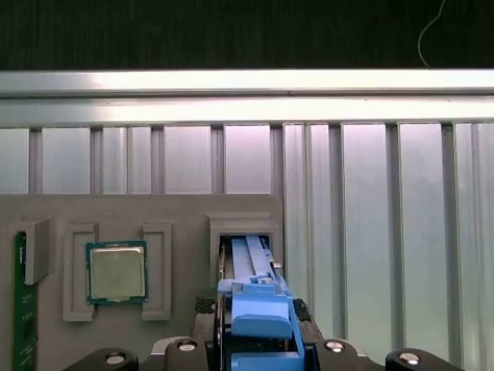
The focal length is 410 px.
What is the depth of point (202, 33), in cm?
109.7
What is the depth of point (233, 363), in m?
0.112
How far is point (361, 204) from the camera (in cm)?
27.8
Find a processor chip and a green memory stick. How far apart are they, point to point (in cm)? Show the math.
Processor chip: pixel (116, 273), depth ~ 24.7 cm
Green memory stick: pixel (25, 321), depth ~ 24.2 cm
Gap across the image ~ 5.9 cm
Depth gap = 24.7 - 24.2 = 0.5 cm
Straight-line distance = sqrt(gap across the image**2 + depth gap**2) = sqrt(5.9**2 + 0.5**2) = 5.9 cm
